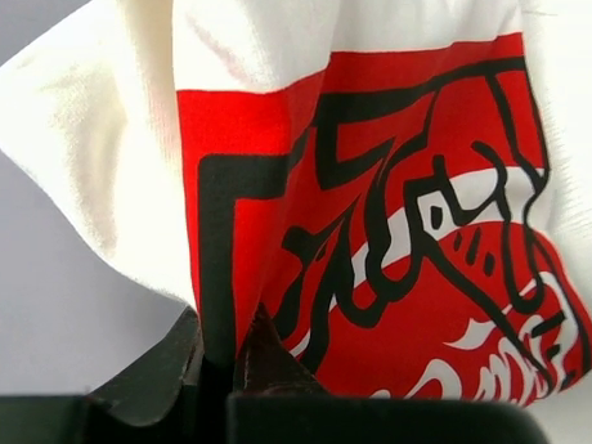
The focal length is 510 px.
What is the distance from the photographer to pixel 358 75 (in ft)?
0.533

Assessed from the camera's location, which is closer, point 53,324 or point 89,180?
point 89,180

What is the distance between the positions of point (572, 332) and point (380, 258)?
135 mm

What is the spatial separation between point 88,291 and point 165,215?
0.345 meters

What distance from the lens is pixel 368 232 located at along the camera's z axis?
191mm

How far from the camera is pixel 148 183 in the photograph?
12.9 cm

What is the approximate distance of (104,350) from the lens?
42.1 cm

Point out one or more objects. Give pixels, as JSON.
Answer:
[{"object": "shirt", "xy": [388, 200]}]

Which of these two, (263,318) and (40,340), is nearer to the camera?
(263,318)

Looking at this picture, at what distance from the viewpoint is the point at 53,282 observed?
16.18 inches

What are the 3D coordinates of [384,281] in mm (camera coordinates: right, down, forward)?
(33, 23, 194)

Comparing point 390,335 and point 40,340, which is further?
point 40,340

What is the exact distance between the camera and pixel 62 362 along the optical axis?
38.7cm

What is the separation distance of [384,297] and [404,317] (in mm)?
13

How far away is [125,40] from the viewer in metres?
0.119

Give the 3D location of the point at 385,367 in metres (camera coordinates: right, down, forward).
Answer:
(0.033, 0.054, 0.186)

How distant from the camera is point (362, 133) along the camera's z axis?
16.8cm

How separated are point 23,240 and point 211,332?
0.366 metres
